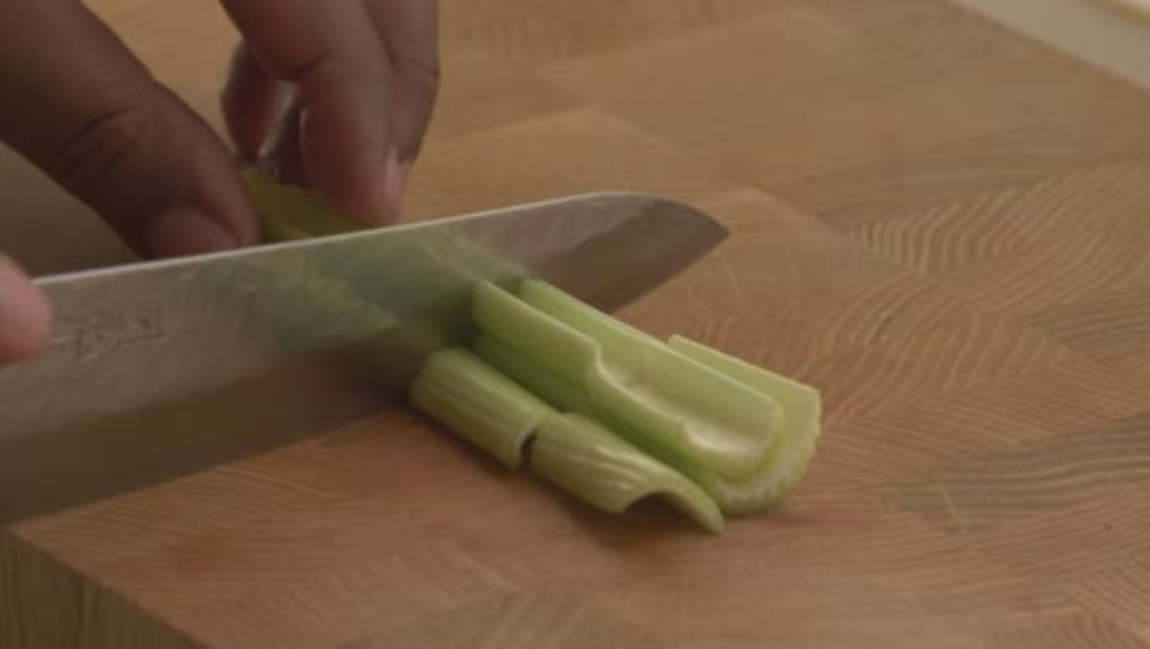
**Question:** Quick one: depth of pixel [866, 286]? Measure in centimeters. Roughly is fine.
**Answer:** 71cm

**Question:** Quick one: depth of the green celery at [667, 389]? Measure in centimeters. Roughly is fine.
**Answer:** 66cm

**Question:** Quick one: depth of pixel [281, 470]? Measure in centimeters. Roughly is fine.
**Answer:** 64cm

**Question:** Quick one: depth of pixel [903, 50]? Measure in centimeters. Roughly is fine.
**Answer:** 81cm

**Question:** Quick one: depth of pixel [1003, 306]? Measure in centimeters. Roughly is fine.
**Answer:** 70cm

